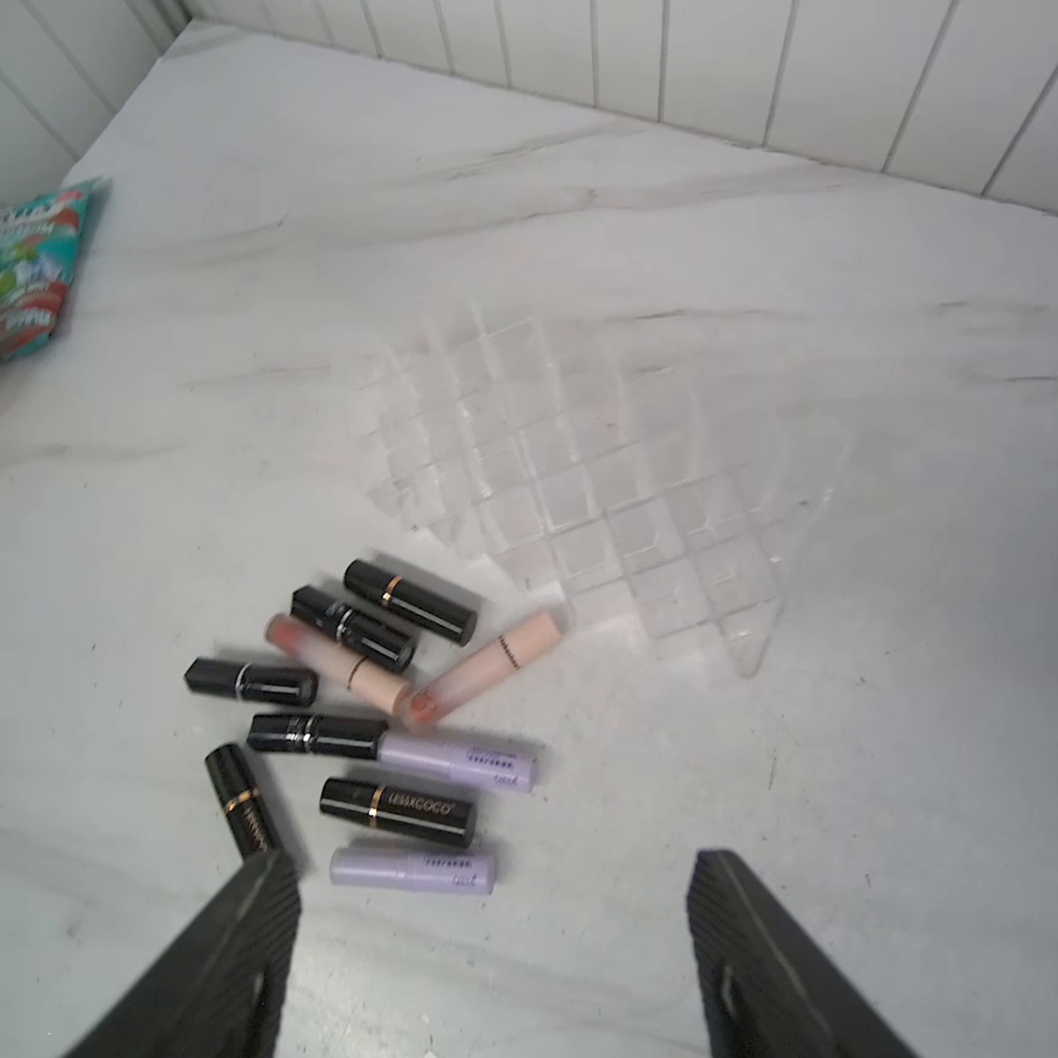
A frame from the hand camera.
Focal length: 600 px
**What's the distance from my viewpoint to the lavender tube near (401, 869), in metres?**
Approximately 0.298m

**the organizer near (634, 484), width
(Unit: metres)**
Approximately 0.145m

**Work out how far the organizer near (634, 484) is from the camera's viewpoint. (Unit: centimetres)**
Approximately 34.5cm

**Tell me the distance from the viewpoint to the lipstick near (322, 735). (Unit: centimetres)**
Approximately 32.2cm

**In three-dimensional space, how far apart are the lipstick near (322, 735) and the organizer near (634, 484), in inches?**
Approximately 8.4in

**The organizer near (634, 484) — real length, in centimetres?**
Approximately 29.7cm

